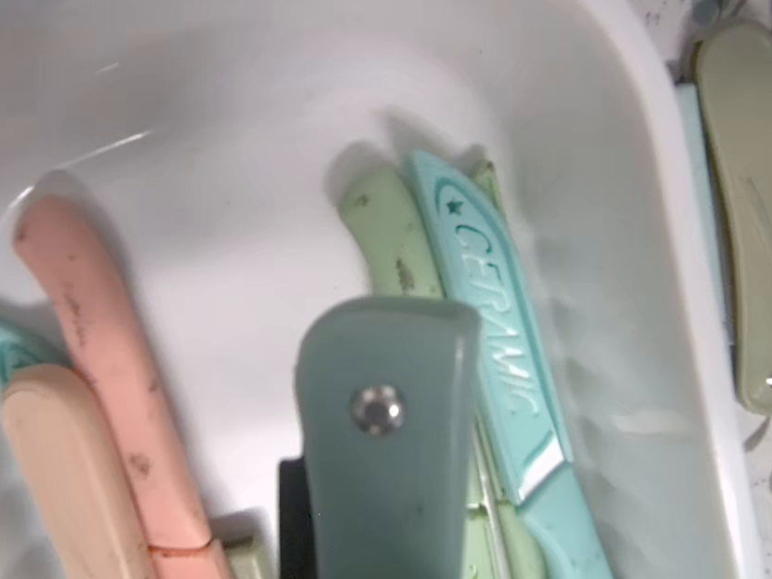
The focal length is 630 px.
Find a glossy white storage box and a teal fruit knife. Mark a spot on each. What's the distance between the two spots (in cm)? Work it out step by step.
Glossy white storage box: at (193, 69), depth: about 14.9 cm
Teal fruit knife: at (478, 262), depth: about 15.2 cm
Difference in the image plane: about 8.1 cm
Depth difference = 15.2 - 14.9 = 0.3 cm
Total distance = sqrt(difference in the image plane^2 + depth difference^2) = sqrt(8.1^2 + 0.3^2) = 8.1 cm
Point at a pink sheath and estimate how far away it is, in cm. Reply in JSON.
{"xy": [62, 251], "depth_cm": 14.7}
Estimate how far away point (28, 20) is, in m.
0.090
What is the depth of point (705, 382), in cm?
10.6
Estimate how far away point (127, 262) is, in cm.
15.7
